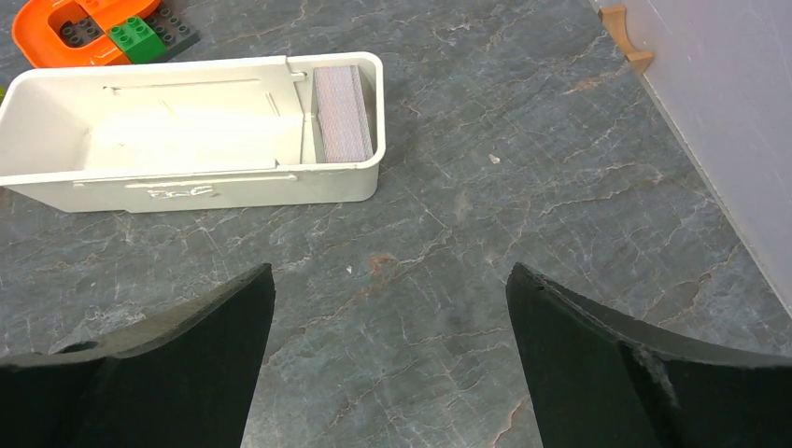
What's the forward offset of the white tray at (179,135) from the fingertips along the tool axis?
A) 3.8 in
B) 5.3 in
C) 10.5 in
D) 7.5 in

D

To center the gripper on the white tray, go left or right?
A) left
B) right

A

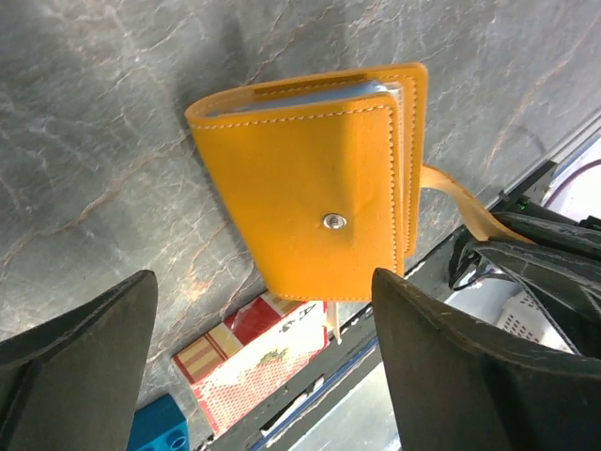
What's the forward offset of the card holder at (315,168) from the fingertips along the tool axis, in inches?

0.9 in

To center the gripper on the card holder, go left or right?
A) right
B) left

A

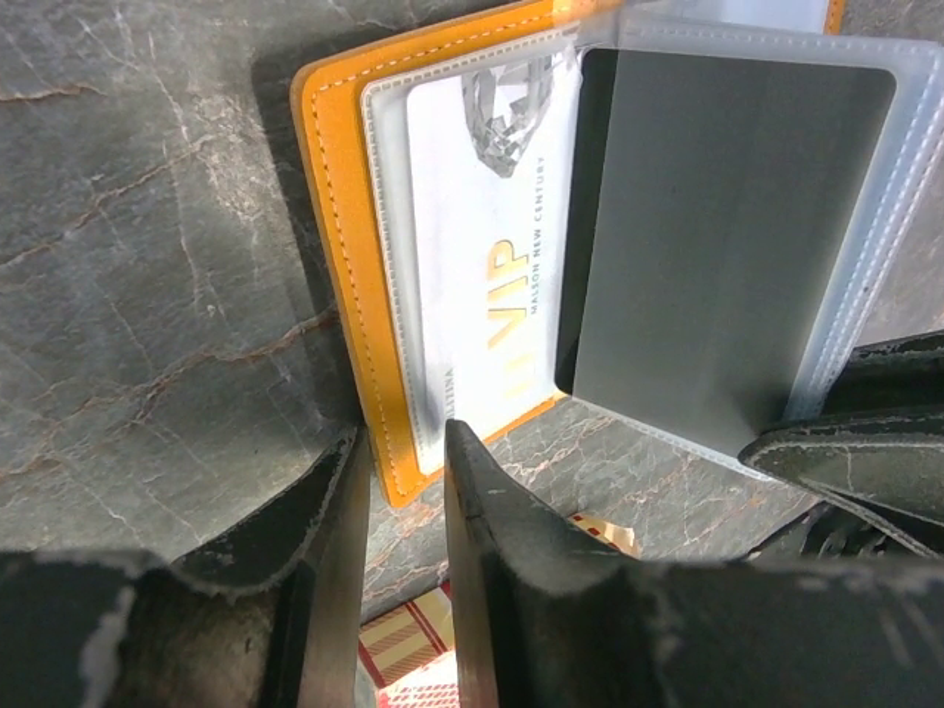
What's the forward offset of the grey credit card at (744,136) from the fingertips along the tool axis?
A) 2.4 in
B) 0.9 in
C) 1.5 in
D) 3.9 in

B

To center the gripper on the grey credit card, go left or right?
A) right
B) left

A

